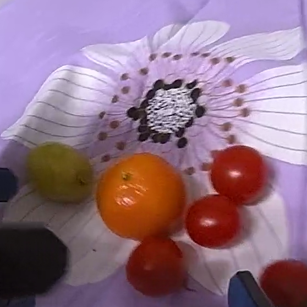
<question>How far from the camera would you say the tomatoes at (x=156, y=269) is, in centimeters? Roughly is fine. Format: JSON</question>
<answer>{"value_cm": 15}</answer>
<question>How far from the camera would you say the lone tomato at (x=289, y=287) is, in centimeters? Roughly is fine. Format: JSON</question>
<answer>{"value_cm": 13}</answer>
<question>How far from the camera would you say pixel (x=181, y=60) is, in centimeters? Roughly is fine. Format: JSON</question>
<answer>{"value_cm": 23}</answer>
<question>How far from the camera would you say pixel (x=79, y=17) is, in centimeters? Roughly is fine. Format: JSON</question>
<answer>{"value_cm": 38}</answer>
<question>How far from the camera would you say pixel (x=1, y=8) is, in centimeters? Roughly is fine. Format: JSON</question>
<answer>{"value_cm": 51}</answer>
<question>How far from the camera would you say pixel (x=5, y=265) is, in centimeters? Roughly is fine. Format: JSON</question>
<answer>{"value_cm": 7}</answer>
